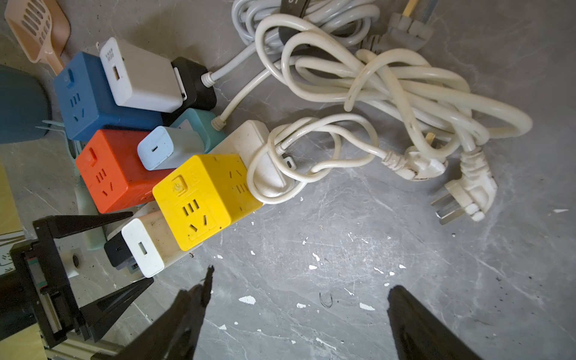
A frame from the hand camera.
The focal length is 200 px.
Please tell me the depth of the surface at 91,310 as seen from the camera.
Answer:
23.0 cm.
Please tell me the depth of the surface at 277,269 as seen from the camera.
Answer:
25.5 cm.
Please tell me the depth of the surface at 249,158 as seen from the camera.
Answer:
20.8 cm.
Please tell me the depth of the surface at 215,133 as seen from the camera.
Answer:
23.2 cm.
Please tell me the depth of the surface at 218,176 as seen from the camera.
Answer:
16.7 cm.
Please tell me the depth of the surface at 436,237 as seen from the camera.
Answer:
19.4 cm.
